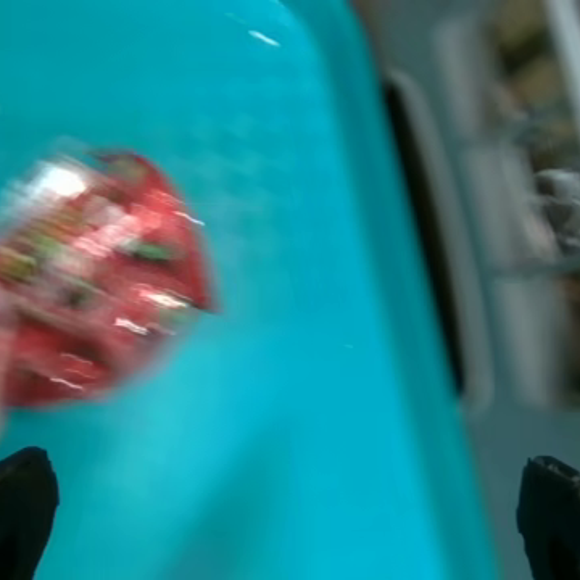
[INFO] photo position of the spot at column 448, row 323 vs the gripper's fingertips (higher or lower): higher
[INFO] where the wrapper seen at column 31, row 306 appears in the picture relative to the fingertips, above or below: above
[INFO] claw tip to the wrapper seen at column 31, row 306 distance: 9 centimetres
